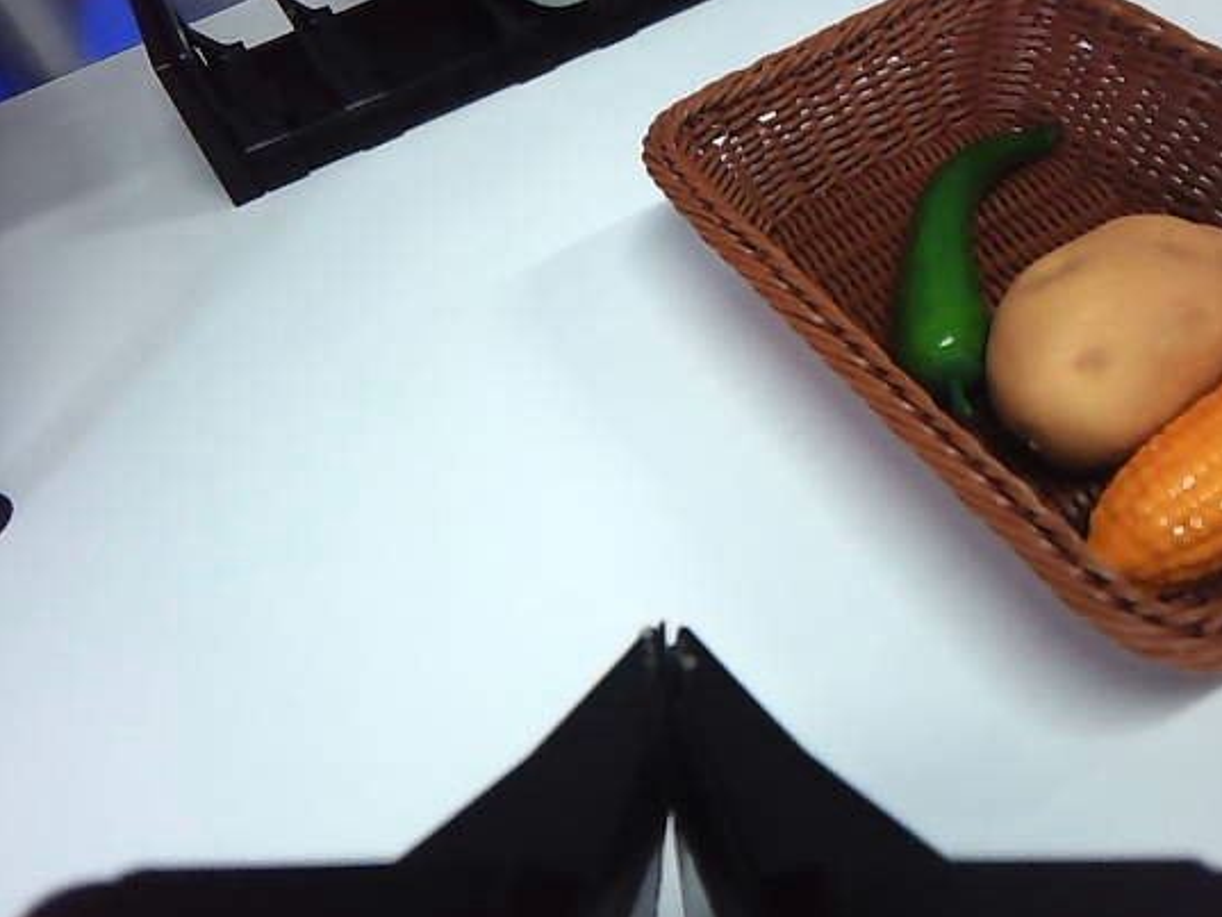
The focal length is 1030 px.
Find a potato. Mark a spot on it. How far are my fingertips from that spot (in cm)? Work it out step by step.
Where the fingertips would meet: at (667, 663), depth ≈ 13.3 cm
Potato: at (1118, 326), depth ≈ 29.4 cm
Forward = object depth - fingertip depth = 29.4 - 13.3 = 16.1 cm
Right of the fingertips ≈ 12.7 cm
Down from the fingertips ≈ -6.3 cm
Distance = sqrt(forward^2 + right^2 + down^2) = sqrt(16.1^2 + 12.7^2 + (-6.3)^2) = 21.5 cm
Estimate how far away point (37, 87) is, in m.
0.664
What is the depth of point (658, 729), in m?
0.108
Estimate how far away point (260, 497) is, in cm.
41.0
